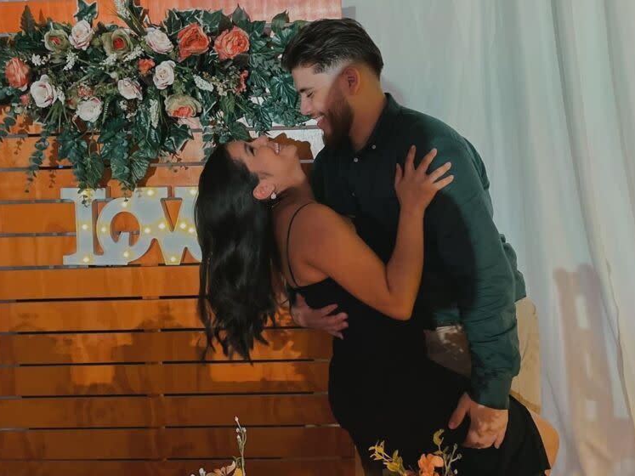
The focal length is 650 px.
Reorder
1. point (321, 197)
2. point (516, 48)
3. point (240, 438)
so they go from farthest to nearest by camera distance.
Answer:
point (516, 48) → point (321, 197) → point (240, 438)

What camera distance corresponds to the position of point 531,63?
277 cm

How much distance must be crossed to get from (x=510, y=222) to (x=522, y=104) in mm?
514

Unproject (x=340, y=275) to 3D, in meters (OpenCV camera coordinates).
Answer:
(0.06, 0.10, 1.74)

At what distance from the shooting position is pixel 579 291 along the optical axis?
9.38 ft

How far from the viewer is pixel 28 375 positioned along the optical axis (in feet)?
9.58

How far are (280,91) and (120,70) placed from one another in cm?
65

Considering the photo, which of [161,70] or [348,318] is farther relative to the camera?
[161,70]

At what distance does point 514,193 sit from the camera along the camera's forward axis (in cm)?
289

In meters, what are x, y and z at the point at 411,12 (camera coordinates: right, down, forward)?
(0.41, -0.99, 2.87)

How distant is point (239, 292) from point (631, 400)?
1797 mm

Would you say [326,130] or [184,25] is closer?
[326,130]

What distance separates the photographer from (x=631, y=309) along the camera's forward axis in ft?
9.09

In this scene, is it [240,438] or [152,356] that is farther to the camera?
[152,356]

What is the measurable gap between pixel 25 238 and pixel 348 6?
175 cm

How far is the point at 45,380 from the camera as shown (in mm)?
2916

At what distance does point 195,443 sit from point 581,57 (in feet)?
7.71

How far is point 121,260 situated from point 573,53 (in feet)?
6.73

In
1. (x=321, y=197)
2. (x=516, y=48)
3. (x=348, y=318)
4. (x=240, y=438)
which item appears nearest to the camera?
(x=240, y=438)

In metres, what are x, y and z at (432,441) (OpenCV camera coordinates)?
(0.31, 0.54, 1.74)

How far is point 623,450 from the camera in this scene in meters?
2.85

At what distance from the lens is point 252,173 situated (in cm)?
190

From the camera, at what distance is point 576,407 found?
2867 millimetres
